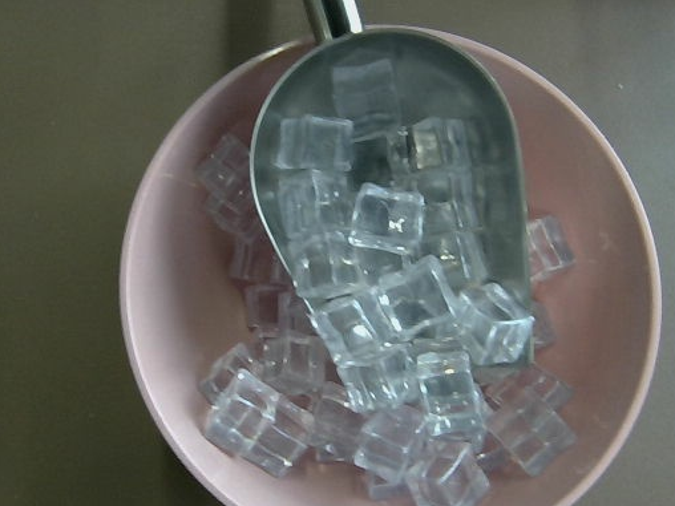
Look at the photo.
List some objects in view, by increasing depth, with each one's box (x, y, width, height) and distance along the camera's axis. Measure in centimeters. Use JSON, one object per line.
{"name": "clear ice cube", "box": [456, 283, 77, 82], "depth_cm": 22.6}
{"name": "clear ice cube", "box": [376, 256, 81, 85], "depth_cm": 22.8}
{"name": "clear ice cube", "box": [312, 291, 80, 73], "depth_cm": 23.3}
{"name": "clear ice cube", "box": [349, 183, 75, 72], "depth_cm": 23.3}
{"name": "clear ice cube", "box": [338, 345, 78, 67], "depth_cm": 23.4}
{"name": "clear ice cube", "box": [288, 231, 77, 68], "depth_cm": 23.4}
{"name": "clear ice cube", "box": [353, 405, 72, 77], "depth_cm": 23.6}
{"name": "clear ice cube", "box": [276, 114, 77, 57], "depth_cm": 24.0}
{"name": "clear ice cube", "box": [276, 170, 76, 69], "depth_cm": 24.0}
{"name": "clear ice cube", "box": [486, 384, 91, 91], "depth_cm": 24.1}
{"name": "clear ice cube", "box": [332, 58, 69, 79], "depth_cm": 24.2}
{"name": "clear ice cube", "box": [203, 369, 77, 85], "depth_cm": 24.7}
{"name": "clear ice cube", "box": [311, 382, 54, 80], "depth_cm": 25.3}
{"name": "clear ice cube", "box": [242, 397, 72, 81], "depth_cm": 25.4}
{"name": "clear ice cube", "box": [262, 331, 66, 65], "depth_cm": 25.7}
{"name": "clear ice cube", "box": [526, 215, 48, 68], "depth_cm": 27.1}

